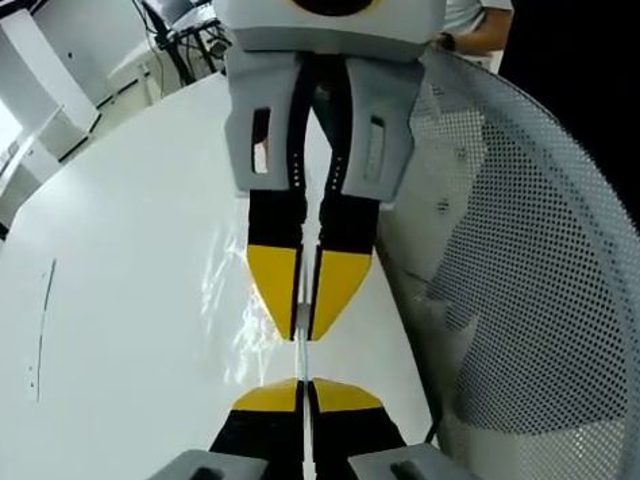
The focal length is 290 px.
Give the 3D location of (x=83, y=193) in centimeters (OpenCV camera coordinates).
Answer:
(-55.6, -11.6, 49.8)

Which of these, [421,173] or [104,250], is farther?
[104,250]

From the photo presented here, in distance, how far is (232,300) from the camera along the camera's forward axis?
280 millimetres

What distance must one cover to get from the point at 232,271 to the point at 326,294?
0.628 feet

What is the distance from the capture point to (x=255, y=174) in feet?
0.38

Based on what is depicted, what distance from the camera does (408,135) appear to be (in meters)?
0.10

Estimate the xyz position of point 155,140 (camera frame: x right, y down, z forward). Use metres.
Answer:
(-0.341, -0.213, 0.504)

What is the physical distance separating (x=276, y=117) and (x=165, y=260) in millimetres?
296

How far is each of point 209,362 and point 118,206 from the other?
0.36 metres

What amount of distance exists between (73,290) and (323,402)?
1.609 ft

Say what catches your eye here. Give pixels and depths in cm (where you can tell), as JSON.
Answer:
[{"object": "bag", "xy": [304, 352]}, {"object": "white desk", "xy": [132, 328], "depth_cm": 28.4}, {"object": "mesh chair", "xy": [536, 328]}]

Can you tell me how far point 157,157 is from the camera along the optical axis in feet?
1.53

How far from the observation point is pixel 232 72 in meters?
0.09

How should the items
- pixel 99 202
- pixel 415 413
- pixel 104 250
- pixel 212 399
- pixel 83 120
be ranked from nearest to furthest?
pixel 415 413
pixel 212 399
pixel 104 250
pixel 99 202
pixel 83 120

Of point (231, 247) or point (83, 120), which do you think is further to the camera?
point (83, 120)

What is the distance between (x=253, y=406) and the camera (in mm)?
80

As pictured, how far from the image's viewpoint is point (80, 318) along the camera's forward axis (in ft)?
1.01

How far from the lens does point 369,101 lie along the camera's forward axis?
0.10 meters
